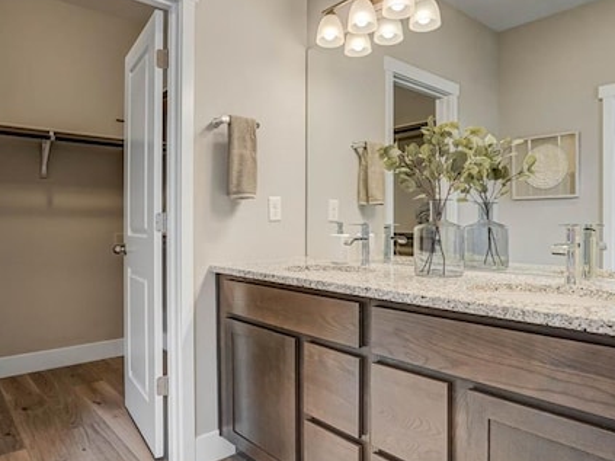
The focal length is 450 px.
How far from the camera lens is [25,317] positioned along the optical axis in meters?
3.17

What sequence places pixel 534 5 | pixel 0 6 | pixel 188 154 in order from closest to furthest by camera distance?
pixel 534 5 < pixel 188 154 < pixel 0 6

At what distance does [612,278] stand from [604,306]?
38 cm

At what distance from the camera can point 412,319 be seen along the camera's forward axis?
1.25m

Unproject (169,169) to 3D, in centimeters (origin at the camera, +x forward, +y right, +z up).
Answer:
(199, -61, 27)

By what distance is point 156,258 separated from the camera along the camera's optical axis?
2.03m

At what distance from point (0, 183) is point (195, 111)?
1.92m

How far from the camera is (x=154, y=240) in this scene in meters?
2.05

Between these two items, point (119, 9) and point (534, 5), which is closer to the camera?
point (534, 5)

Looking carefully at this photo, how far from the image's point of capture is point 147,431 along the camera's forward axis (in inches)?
83.9

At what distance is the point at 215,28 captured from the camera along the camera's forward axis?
2066 mm

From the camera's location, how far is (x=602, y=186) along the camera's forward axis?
1.52 m

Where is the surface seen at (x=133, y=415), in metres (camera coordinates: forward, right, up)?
(2.39, -0.92, -0.97)

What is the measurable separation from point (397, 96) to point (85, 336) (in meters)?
2.87

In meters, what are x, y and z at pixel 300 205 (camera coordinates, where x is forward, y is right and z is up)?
(2.39, -0.04, 0.13)

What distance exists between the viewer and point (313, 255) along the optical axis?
2.40 metres

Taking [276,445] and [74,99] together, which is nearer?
[276,445]

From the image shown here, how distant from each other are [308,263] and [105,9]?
8.94ft

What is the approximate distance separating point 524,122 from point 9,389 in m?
3.27

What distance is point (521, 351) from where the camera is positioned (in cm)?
103

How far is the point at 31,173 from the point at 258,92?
198 cm

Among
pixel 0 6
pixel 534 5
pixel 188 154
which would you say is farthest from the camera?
pixel 0 6

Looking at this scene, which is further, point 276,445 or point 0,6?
point 0,6
